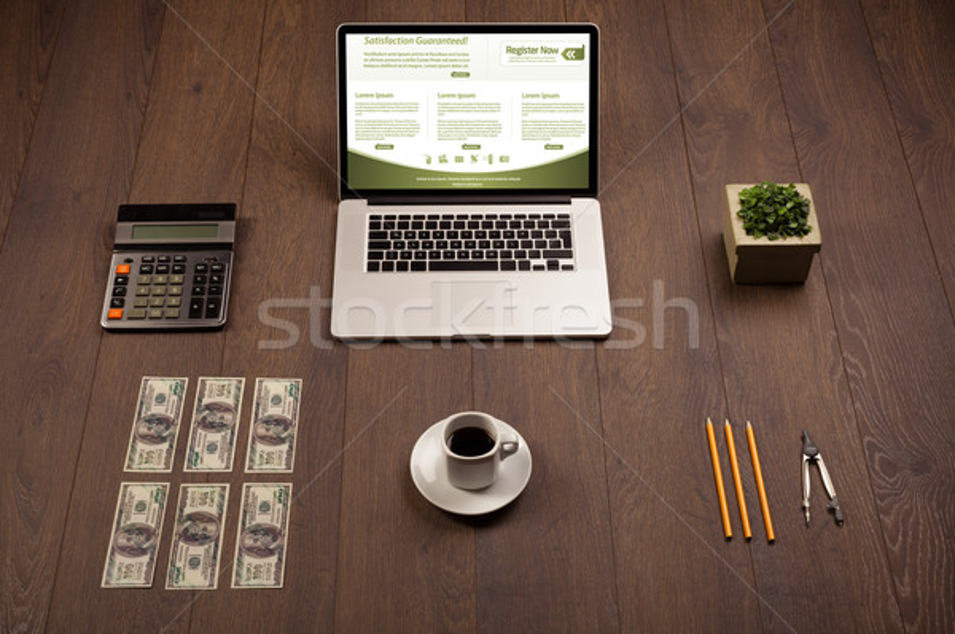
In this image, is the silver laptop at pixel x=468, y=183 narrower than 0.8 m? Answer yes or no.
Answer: Yes.
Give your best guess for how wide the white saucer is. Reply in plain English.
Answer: 0.14 m
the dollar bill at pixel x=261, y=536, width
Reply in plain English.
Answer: Approximately 0.06 m.
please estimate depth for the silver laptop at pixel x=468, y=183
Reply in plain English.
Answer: 1.81 m, roughly.
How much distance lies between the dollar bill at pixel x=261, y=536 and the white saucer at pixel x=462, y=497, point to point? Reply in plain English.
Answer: About 0.25 m.
